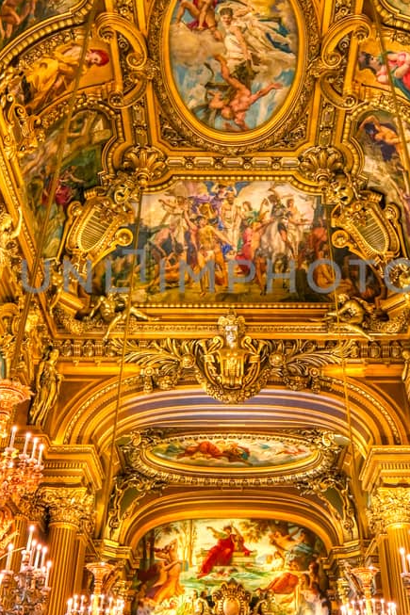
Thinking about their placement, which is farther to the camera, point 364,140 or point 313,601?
point 313,601

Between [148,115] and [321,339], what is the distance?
5.57 m

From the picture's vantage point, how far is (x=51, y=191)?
13.8 m

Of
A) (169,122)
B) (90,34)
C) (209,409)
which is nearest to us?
(90,34)

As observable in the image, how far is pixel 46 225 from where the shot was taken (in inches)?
551

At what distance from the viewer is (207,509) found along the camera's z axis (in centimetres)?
2455

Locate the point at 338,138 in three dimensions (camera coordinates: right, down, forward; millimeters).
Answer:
(2389, -3011, 13848)

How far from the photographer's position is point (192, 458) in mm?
21853

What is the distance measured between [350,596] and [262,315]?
7.51m

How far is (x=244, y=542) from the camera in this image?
25457 mm

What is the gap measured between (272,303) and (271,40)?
18.1ft

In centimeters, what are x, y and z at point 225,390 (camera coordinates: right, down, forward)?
(42, 160, 1552)

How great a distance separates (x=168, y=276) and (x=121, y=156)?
2.97 meters

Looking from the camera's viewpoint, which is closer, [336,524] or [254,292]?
[254,292]

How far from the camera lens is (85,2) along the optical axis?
11.4 m

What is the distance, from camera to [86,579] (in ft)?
58.6

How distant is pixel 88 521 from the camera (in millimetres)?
15149

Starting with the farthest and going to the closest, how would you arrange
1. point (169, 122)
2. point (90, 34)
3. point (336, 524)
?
point (336, 524)
point (169, 122)
point (90, 34)

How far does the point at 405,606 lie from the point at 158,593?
1353 centimetres

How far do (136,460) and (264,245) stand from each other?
8022 millimetres

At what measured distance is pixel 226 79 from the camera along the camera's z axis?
43.4ft

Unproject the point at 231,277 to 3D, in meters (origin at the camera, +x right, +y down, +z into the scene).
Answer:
(0.56, -0.64, 16.29)

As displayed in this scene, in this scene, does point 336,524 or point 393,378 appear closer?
point 393,378
